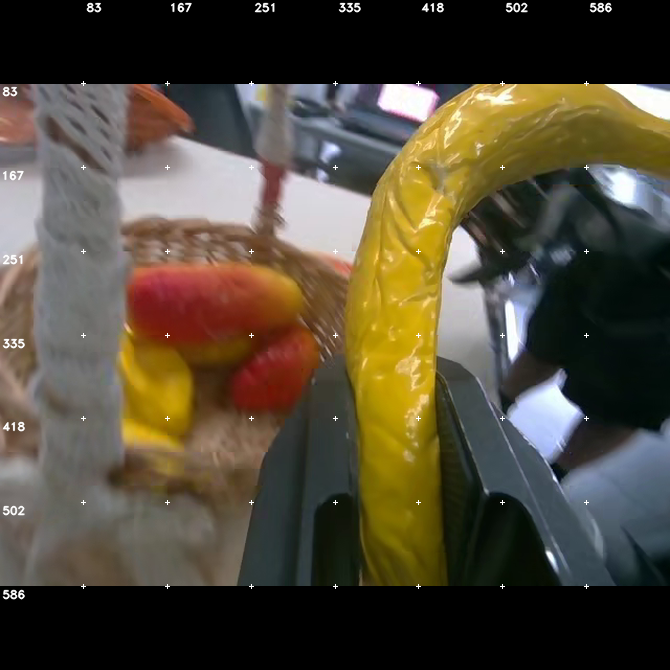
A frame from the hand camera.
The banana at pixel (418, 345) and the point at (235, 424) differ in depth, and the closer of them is the banana at pixel (418, 345).
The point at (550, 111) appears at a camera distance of 88 mm.
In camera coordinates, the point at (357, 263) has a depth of 85 mm.
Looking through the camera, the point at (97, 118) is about 74 mm away.
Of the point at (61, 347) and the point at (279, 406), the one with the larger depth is the point at (279, 406).
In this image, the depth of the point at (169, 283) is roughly 220 mm.
